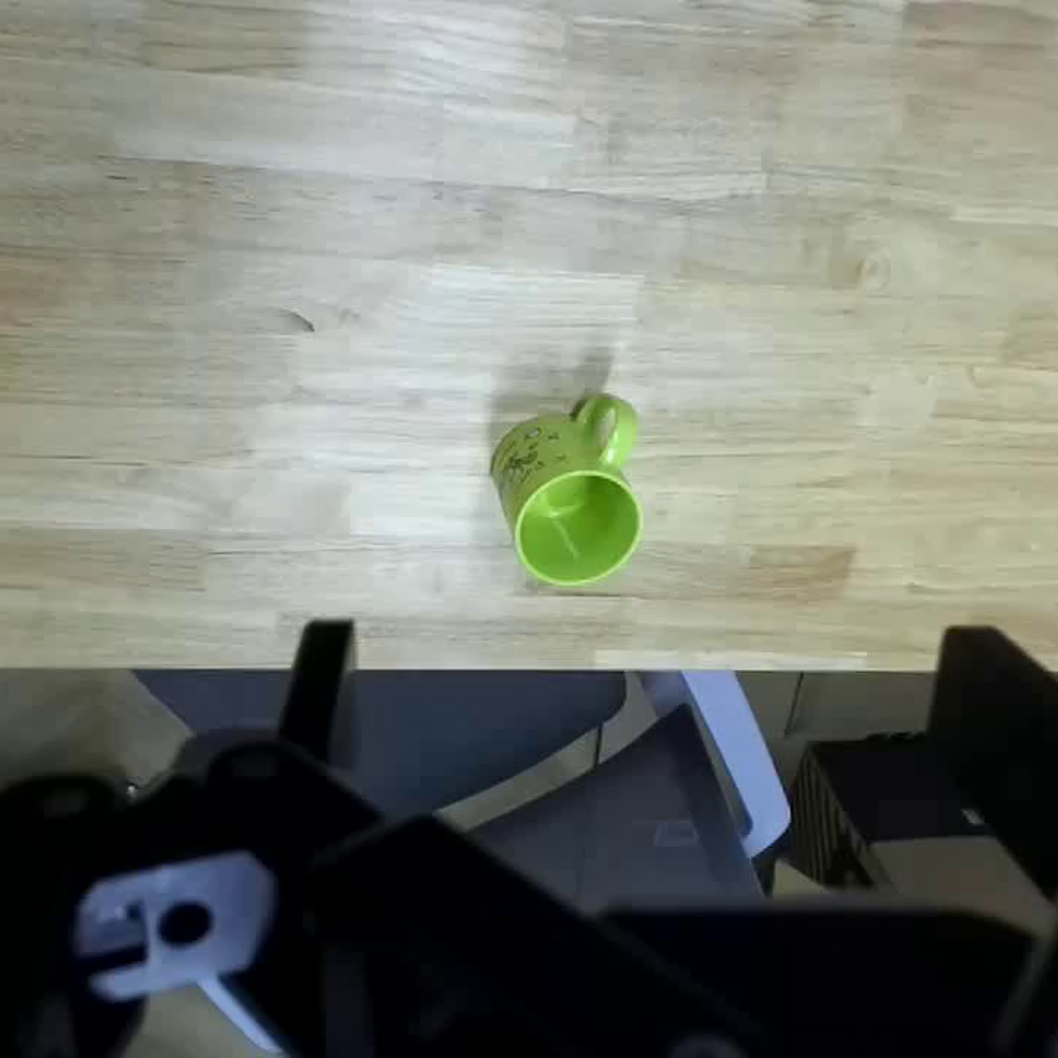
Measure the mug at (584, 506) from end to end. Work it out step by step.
Real size: about 11.6 cm
Endpoints: (554, 415), (607, 576)
Size in pixels = sqrt((607 - 554)^2 + (576 - 415)^2) = 169 px
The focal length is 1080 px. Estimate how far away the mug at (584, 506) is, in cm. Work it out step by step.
Distance = focal length * real size / size in pixels = 1080 * 11.6 / 169 = 74.1 cm
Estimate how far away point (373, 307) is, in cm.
71.0
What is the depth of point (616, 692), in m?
1.192
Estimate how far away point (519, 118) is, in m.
0.664
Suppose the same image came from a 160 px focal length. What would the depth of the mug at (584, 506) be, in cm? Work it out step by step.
Distance = focal length * real size / size in pixels = 160 * 11.6 / 169 = 11.0 cm
